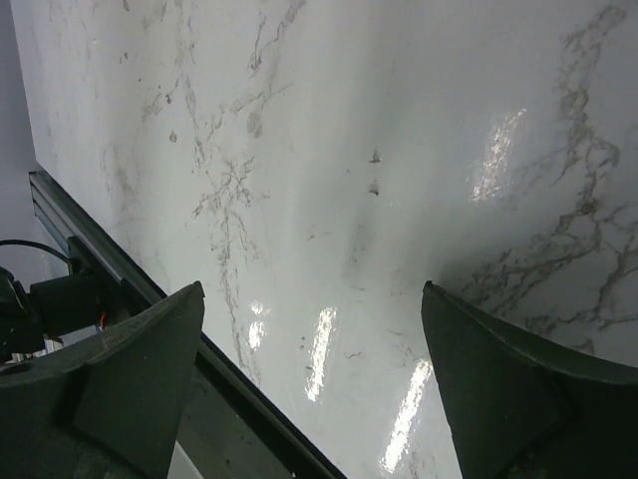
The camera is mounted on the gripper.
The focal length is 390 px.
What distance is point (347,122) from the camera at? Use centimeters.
16.3 cm
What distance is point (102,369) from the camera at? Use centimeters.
7.9 cm
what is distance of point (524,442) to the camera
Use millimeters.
76 mm
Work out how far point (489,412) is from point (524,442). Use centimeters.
1.5 cm
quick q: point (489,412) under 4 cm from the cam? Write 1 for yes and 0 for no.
0
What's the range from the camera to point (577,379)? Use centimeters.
6.2 cm
